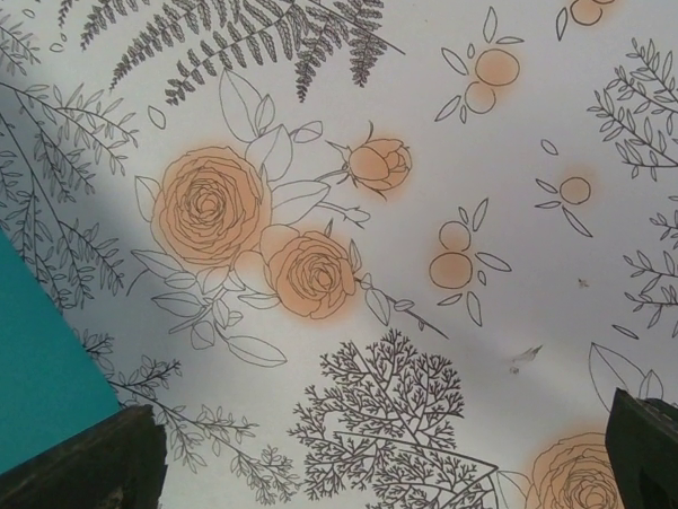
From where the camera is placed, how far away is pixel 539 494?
0.134 meters

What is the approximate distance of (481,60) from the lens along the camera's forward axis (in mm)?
141

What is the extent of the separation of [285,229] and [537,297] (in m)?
0.079

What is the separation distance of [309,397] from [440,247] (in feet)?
0.203

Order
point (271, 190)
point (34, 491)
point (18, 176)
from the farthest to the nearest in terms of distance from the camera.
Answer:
point (18, 176) → point (271, 190) → point (34, 491)

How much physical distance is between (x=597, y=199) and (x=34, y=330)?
0.177 meters

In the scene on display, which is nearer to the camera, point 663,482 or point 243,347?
point 663,482

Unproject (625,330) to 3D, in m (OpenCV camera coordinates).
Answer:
(0.081, 0.021, 0.129)

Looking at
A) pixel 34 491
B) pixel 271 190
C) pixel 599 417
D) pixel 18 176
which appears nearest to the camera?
pixel 34 491

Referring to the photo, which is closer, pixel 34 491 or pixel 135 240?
pixel 34 491

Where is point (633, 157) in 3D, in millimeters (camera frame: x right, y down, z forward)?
(84, -28, 130)

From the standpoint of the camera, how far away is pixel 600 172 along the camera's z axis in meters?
0.132

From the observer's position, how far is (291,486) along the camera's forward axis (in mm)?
153

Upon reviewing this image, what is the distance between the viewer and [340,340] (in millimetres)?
150

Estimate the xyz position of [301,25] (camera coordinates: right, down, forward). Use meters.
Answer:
(-0.011, -0.072, 0.155)

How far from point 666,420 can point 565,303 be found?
0.194ft

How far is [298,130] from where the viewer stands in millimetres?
155

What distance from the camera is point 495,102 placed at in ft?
0.459

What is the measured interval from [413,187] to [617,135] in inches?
2.37

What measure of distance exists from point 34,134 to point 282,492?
5.84 inches

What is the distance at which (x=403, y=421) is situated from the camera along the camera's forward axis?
0.145 metres

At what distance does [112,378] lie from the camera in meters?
0.170

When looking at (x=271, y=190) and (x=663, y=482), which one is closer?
(x=663, y=482)
